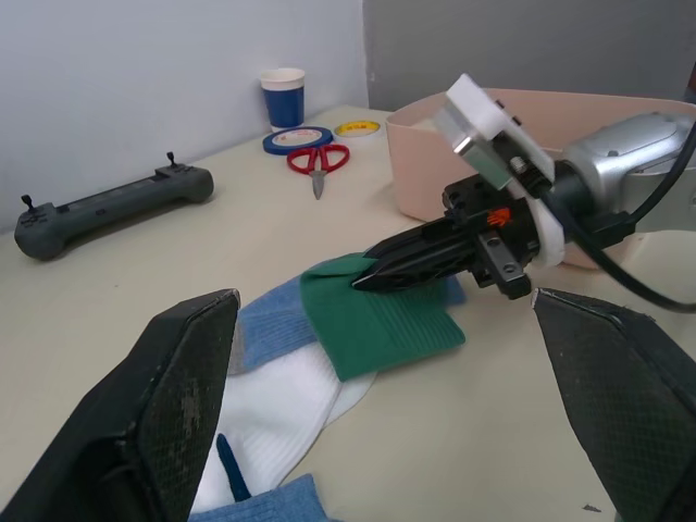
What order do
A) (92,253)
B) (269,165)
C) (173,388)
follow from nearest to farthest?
1. (173,388)
2. (92,253)
3. (269,165)

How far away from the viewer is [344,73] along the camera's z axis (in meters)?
0.846

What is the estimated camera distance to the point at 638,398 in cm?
6.5

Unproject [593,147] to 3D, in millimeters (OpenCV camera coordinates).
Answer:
(136, -64, 235)

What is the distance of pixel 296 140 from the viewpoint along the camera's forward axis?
68.2 cm

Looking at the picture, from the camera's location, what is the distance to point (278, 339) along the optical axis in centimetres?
29.0

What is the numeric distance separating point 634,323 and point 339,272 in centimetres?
22.5

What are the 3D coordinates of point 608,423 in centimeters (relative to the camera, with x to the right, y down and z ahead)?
(4.5, 2.8, 7.3)

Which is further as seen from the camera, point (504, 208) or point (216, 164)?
point (216, 164)

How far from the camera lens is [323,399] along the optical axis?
252mm

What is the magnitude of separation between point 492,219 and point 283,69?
2.002 feet

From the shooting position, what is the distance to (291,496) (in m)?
0.201

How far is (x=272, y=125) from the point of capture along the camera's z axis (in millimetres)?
747

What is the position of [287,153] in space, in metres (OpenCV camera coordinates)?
(-0.091, -0.163, 0.647)

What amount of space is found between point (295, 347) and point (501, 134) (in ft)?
0.591

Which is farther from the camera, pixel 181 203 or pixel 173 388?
pixel 181 203

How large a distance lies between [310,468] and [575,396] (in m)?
0.174

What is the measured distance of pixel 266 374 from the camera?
10.64 inches

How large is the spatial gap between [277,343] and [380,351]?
0.237 feet

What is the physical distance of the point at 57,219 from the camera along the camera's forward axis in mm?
443

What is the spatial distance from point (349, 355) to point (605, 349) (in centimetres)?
19.6

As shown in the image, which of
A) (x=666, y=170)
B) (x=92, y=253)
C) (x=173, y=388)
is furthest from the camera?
(x=92, y=253)

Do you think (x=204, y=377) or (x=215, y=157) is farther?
(x=215, y=157)
